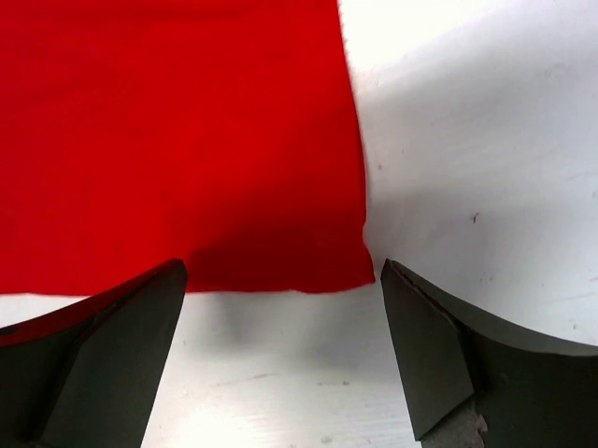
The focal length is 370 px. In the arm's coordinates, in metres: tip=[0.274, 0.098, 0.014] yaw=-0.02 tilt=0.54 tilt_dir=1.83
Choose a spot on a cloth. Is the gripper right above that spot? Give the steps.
Cloth: pixel (185, 130)
Spot straight below the gripper: (286, 265)
Gap right in the picture ≈ -0.038 m
Gap up in the picture ≈ 0.054 m
Picture right, in the arm's axes = (cos(yaw), sin(yaw)) = (cos(-0.02), sin(-0.02)) = (1.000, -0.020)
Picture up, in the arm's axes = (-sin(yaw), cos(yaw)) = (0.020, 1.000)
Move = gap right * picture right + gap up * picture up = -0.038 * (1.000, -0.020) + 0.054 * (0.020, 1.000) = (-0.037, 0.055) m
Goal = tip + move = (0.274, 0.098) + (-0.037, 0.055) = (0.237, 0.153) m
Length of the move = sqrt((-0.037)^2 + 0.055^2) = 0.066 m
Lined up (within 0.02 m)? 0.066 >= 0.02, so no
